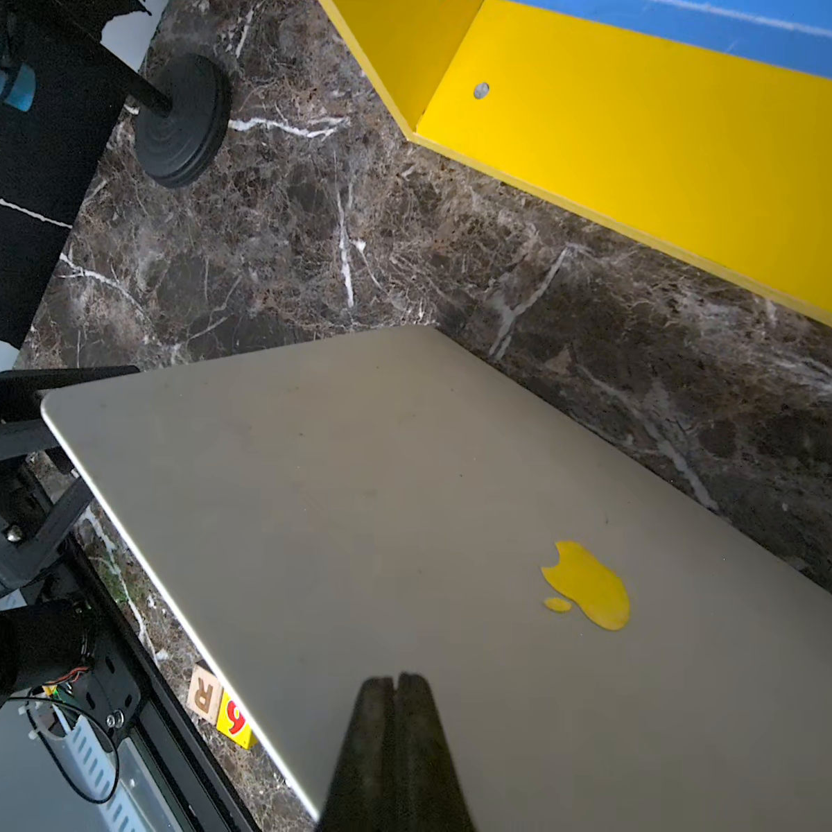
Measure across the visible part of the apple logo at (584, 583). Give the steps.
Real size: about 2.9 cm
Endpoints: (542, 569), (628, 599)
Apparent size = sqrt((628 - 542)^2 + (599 - 569)^2) = 91 px
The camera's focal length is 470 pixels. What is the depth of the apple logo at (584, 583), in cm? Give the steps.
Depth = focal length * real size / apparent size = 470 * 2.9 / 91 = 15.0 cm
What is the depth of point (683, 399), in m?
0.24
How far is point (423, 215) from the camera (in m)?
0.31
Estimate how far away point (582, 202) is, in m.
0.26
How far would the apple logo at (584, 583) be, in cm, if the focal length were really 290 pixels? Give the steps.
Depth = focal length * real size / apparent size = 290 * 2.9 / 91 = 9.2 cm
